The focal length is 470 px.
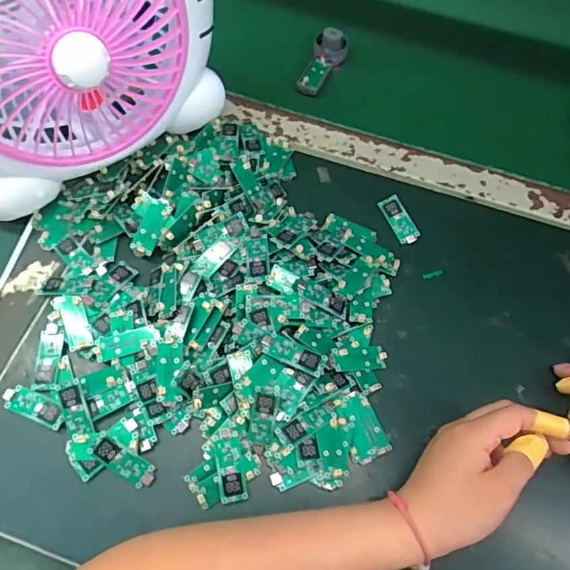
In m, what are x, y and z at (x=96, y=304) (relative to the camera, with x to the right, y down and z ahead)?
(-0.156, 0.016, 0.388)

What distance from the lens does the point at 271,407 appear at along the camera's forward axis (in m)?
0.35

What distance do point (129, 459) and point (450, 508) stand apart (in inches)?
8.78

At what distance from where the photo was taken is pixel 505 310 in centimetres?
41.1

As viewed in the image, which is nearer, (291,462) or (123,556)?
(123,556)

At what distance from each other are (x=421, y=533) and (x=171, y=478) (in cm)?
17.8

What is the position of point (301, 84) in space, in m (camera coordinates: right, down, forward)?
(0.018, -0.221, 0.519)

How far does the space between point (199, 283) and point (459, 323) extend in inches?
8.90

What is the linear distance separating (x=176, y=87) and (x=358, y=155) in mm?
189

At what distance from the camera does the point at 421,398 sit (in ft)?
1.25

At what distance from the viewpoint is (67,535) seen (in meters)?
0.33

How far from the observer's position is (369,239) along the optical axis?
1.418 ft

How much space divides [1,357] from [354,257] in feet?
1.00

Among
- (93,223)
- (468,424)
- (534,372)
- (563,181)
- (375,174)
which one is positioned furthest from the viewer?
(563,181)

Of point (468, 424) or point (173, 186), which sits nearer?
point (468, 424)

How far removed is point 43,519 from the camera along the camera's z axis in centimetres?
33.7

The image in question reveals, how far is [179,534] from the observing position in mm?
289

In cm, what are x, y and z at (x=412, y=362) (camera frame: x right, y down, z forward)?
(10.6, 6.5, 39.2)

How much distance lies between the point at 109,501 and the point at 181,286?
169mm

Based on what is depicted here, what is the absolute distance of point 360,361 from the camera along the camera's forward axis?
0.38 m

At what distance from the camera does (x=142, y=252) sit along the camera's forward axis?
410 mm

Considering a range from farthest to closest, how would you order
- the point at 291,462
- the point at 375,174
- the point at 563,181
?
the point at 563,181
the point at 375,174
the point at 291,462

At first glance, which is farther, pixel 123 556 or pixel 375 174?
pixel 375 174
